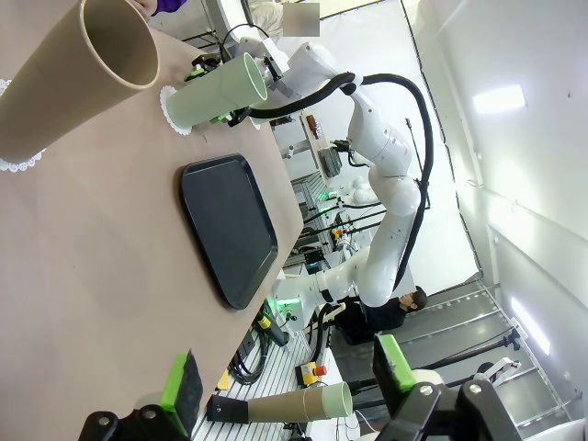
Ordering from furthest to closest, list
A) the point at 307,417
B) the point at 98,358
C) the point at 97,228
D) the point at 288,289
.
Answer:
the point at 288,289 > the point at 307,417 > the point at 97,228 > the point at 98,358

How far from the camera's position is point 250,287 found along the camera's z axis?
0.634m

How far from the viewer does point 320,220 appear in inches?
99.25

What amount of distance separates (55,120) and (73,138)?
0.129 metres

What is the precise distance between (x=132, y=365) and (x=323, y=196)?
2489 mm

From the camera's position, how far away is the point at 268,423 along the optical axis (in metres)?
0.764

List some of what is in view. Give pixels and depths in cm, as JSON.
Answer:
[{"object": "tan cup", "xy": [77, 79], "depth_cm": 16.1}]

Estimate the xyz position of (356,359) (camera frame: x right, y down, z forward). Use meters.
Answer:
(0.668, 1.302, 3.055)

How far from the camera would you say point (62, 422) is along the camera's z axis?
0.190 metres

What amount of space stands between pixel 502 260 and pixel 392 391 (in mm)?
4164

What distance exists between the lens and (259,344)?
900mm

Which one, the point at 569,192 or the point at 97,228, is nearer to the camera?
the point at 97,228

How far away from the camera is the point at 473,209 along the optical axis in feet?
12.112

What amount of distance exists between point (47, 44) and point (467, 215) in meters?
4.257

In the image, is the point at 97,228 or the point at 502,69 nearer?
the point at 97,228

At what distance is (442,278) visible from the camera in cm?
363.1

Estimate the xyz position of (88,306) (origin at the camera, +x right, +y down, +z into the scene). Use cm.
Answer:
(-18.8, 7.4, 26.8)

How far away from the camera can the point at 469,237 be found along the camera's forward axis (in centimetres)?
360.1
